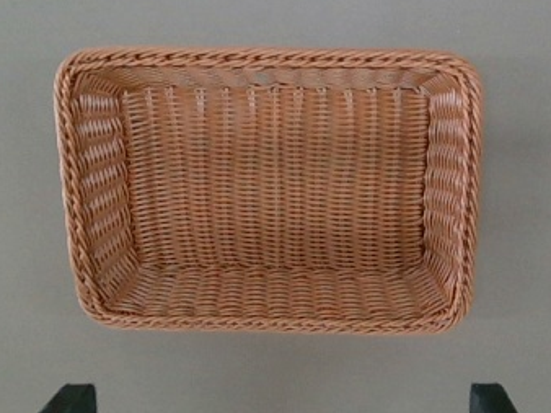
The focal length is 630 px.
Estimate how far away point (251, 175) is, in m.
0.57
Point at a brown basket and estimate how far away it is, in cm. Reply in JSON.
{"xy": [251, 188], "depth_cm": 57.7}
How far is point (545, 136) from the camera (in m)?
0.56
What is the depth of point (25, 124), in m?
0.57
